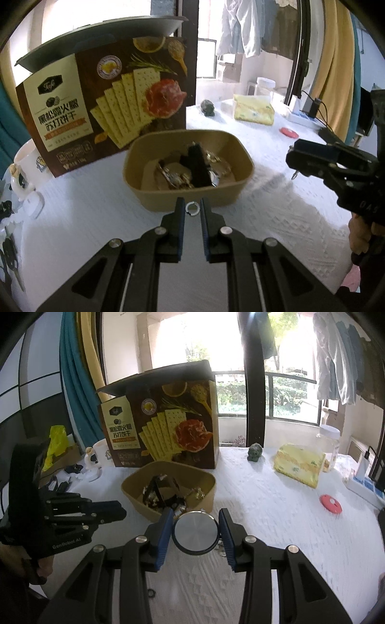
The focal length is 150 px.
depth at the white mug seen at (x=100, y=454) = 16.5 inches
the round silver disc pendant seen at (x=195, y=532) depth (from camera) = 4.3 inches
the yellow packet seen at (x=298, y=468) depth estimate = 10.5 inches
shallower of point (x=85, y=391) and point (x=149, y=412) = point (x=149, y=412)
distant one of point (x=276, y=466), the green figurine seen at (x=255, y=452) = the green figurine seen at (x=255, y=452)
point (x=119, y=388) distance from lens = 12.4 inches
